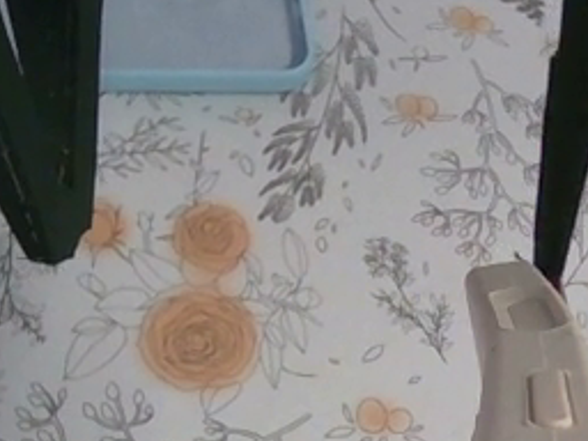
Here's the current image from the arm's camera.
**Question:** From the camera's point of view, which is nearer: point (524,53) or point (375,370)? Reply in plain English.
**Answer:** I'd say point (375,370).

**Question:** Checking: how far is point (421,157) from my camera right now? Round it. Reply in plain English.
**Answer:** I'd estimate 41 cm.

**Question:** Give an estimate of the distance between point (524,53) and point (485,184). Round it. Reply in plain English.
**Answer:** I'd say 8 cm.

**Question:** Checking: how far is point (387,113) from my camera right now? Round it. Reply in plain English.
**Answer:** I'd say 42 cm.

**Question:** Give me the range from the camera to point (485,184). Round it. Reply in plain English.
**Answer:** I'd say 41 cm.

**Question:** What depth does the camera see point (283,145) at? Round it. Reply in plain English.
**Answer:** That's 40 cm.

